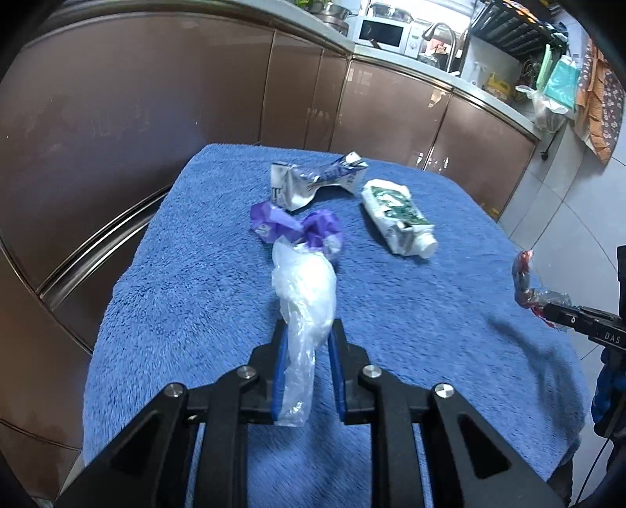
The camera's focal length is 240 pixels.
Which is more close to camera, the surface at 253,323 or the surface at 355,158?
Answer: the surface at 253,323
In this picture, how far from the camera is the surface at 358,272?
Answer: 9 in
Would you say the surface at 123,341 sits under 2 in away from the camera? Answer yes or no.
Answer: no
